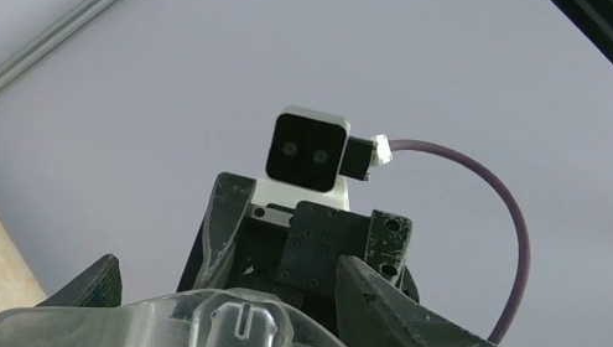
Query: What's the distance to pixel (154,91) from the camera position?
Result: 90.3 centimeters
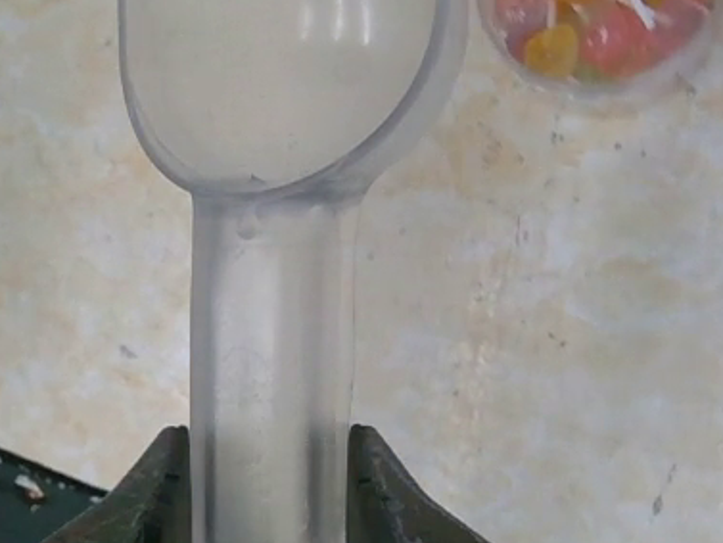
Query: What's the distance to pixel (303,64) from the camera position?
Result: 13.2 centimeters
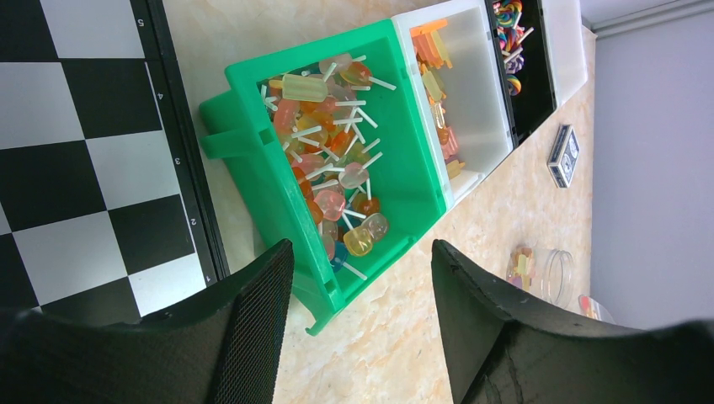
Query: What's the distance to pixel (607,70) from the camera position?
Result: 78.2 centimeters
